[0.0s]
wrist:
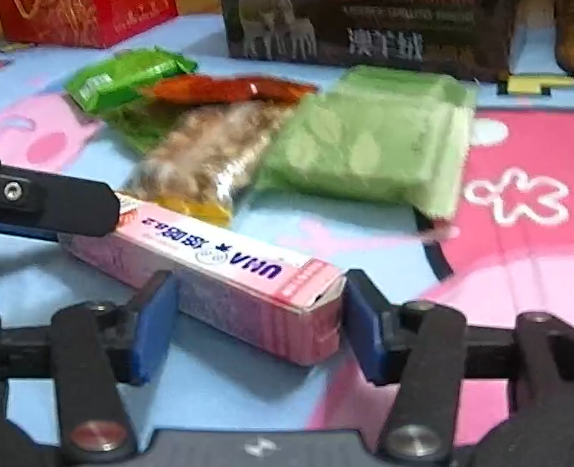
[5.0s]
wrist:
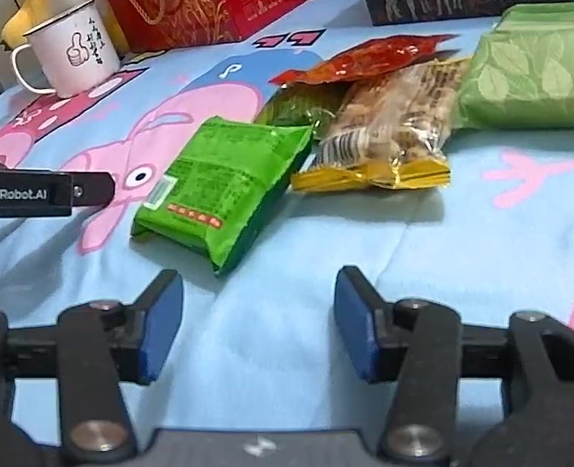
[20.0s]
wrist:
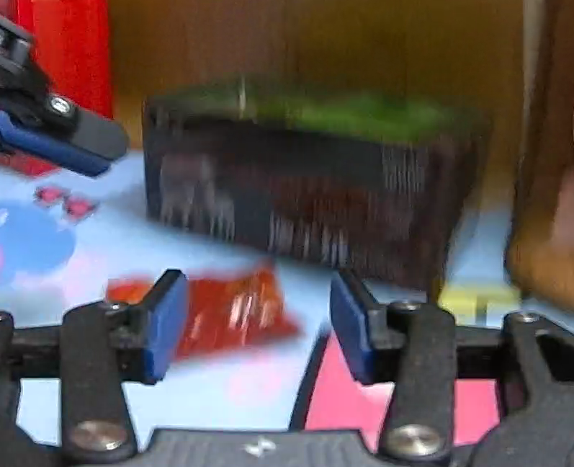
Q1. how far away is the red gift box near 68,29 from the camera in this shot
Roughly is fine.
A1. Approximately 41 centimetres.

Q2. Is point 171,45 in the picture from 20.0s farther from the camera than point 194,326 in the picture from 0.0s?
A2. Yes.

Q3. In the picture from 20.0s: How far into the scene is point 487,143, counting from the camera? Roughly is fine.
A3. Approximately 36 centimetres.

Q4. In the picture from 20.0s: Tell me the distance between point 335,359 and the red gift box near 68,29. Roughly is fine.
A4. Approximately 36 centimetres.

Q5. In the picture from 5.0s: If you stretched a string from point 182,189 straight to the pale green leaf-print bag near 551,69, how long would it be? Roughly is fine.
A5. Approximately 16 centimetres.

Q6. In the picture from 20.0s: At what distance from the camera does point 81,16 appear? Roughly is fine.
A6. Approximately 42 centimetres.

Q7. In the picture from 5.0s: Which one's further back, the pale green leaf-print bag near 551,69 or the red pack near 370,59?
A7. The red pack.

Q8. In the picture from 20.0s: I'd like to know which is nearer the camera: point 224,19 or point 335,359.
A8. Point 335,359.

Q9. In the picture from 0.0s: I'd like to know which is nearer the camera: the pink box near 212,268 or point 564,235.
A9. The pink box near 212,268.

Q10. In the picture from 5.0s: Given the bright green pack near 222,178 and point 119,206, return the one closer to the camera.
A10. The bright green pack near 222,178.

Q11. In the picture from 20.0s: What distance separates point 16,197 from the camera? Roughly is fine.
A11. Approximately 38 centimetres.

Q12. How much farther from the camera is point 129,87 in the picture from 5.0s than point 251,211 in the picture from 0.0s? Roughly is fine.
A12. 24 centimetres.

